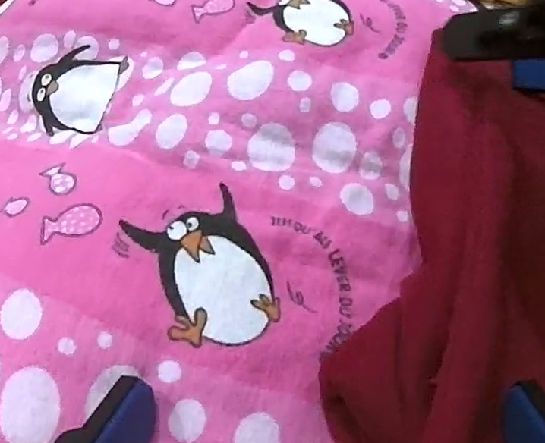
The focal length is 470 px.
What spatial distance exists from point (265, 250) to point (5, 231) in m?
0.085

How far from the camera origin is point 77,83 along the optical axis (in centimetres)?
20.1

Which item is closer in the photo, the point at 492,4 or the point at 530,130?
the point at 530,130

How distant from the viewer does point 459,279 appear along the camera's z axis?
120 millimetres

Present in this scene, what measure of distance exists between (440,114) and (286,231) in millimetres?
72

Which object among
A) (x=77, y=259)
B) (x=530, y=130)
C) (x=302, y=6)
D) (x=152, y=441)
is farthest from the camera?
(x=302, y=6)

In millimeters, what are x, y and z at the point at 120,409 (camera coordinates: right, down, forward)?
(-35, 41, 95)

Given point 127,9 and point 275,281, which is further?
point 127,9

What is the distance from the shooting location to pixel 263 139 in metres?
0.173

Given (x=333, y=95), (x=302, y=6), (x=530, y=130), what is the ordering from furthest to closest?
(x=302, y=6)
(x=333, y=95)
(x=530, y=130)

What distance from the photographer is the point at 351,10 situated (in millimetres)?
199

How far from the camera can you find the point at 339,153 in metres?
0.174

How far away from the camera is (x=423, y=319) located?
4.64 inches

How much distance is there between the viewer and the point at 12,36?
21.1 centimetres

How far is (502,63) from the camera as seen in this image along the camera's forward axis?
0.173m

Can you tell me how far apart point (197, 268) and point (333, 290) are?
0.138ft

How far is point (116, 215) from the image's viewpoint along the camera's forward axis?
0.141 m

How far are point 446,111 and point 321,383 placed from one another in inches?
4.23

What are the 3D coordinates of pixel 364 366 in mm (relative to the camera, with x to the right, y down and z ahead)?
(23, 37, 114)

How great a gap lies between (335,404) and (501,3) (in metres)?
0.234

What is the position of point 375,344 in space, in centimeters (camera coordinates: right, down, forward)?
(2.7, 3.3, 11.9)

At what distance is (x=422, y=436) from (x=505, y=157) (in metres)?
0.093

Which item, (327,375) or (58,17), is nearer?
(327,375)
